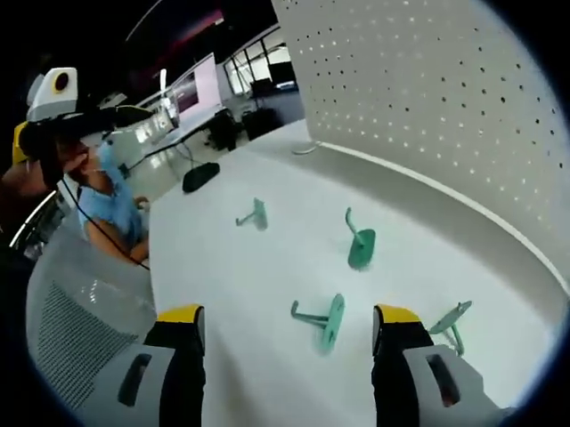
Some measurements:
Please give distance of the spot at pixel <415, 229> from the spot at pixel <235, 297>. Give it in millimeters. 201
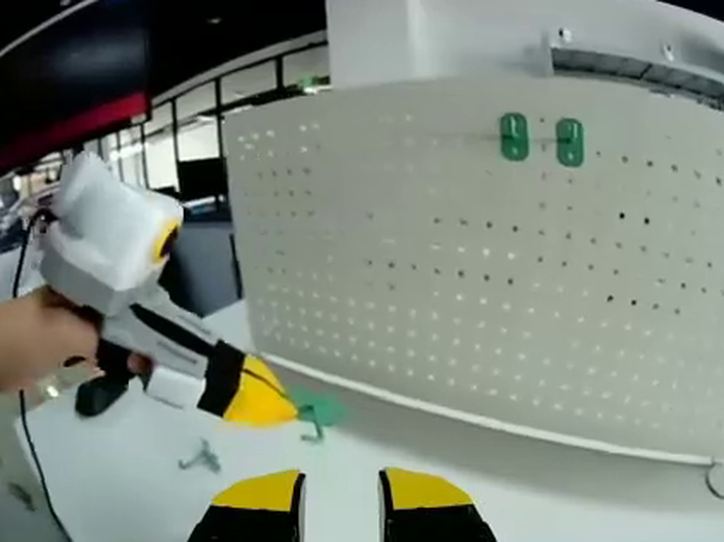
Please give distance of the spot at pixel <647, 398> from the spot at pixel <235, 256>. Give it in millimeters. 2298
